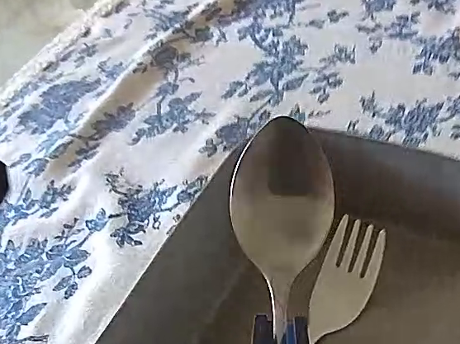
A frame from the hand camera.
Input: Is the metal spoon near [282, 193] to the left or right of the metal fork near [352, 264] in the image?
A: left
B: right
Output: A: left
Input: To head to the metal fork near [352, 264], should the metal spoon near [282, 193] move down or up in the image?
A: down
B: up
Output: A: down
Input: if the fingers only open to 0.04 m, is the metal fork near [352, 264] too wide for them?
A: No
B: Yes
Output: A: No
